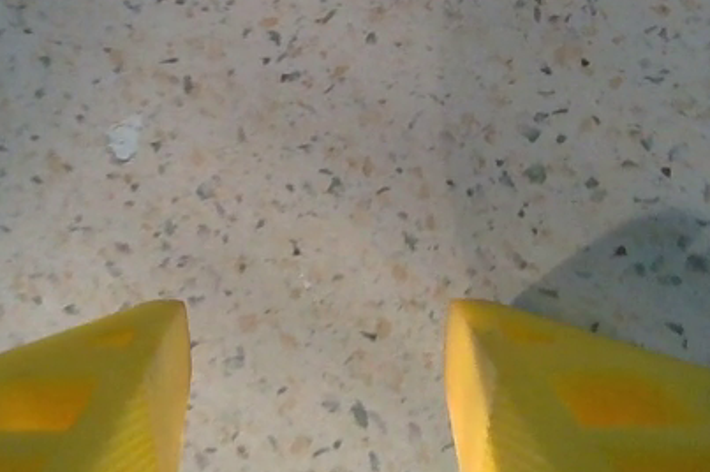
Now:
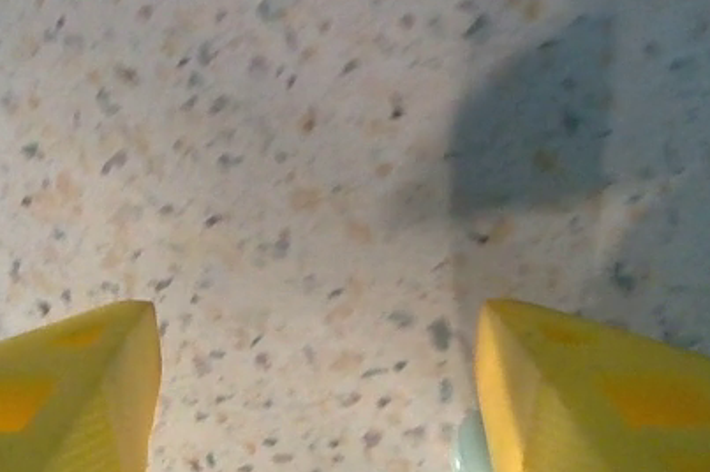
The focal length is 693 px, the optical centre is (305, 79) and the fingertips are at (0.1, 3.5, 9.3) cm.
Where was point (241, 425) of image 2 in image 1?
out of view
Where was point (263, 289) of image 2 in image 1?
[232, 394]
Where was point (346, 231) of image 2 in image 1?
[279, 341]
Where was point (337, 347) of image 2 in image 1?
[291, 434]
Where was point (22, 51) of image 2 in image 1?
[57, 241]
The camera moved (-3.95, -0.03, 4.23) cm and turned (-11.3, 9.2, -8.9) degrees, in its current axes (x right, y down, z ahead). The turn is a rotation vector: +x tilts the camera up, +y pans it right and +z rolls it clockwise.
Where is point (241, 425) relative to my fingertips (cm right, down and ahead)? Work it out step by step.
Same point in image 1: out of view, so can't triangulate
Depth ≈ 11.0 cm
Right of the camera = (x - centre x) · depth / focal length = (241 - 305) · 11.0 / 693 = -1.0 cm
Down from the camera = (y - centre y) · depth / focal length = (425 - 79) · 11.0 / 693 = 5.5 cm
Offset = (right, down, depth) - fingertips = (-1.0, 5.5, 11.0) - (0.1, 3.5, 9.3) = (-1.1, 2.0, 1.7) cm
Between the fingers? no
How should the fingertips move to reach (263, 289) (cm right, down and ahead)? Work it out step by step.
Same point in image 1: (232, 394)
Lens distortion: small
Without the rotation = (232, 394) rotated by (11.3, -9.2, 8.9) degrees = (89, 226)
Disparity in x = 89 - 263 = -174 px
Pixels from centre = 89 - 305 = -216 px
Depth = (focal length · move right - pixels from centre · move ahead) / disparity = (693 · (-3.95) - (-216) · 4.23) / (-174) = (-2737.35 - (-913.68)) / (-174) = -1823.67 / (-174) = 10.5 cm
Right of the camera = (x - centre x) · depth / focal length = (263 - 305) · 10.5 / 693 = -0.6 cm
Down from the camera = (y - centre y) · depth / focal length = (289 - 79) · 10.5 / 693 = 3.2 cm
Offset = (right, down, depth) - fingertips = (-0.6, 3.2, 10.5) - (0.1, 3.5, 9.3) = (-0.7, -0.3, 1.2) cm
Between the fingers? maybe
